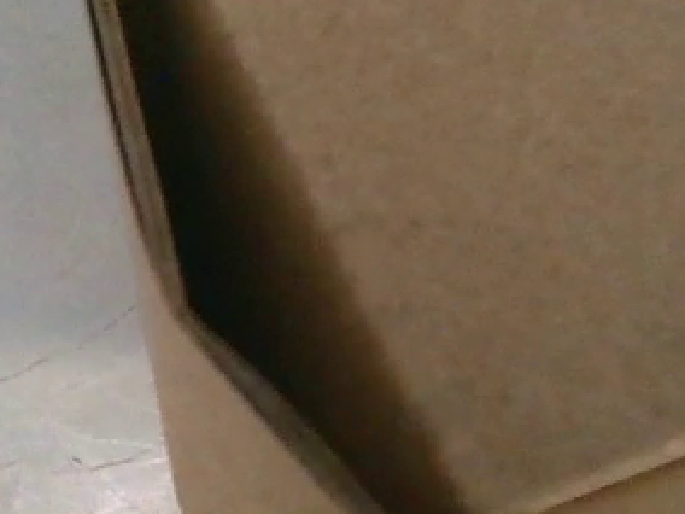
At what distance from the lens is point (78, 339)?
154 mm

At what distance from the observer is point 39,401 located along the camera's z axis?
0.156 m

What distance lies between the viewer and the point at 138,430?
16.2 cm

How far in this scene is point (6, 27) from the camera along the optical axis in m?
0.137

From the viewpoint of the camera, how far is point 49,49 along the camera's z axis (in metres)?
0.140

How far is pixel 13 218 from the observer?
0.478ft

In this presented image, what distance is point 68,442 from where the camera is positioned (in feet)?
0.523

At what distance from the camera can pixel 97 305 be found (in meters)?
0.154
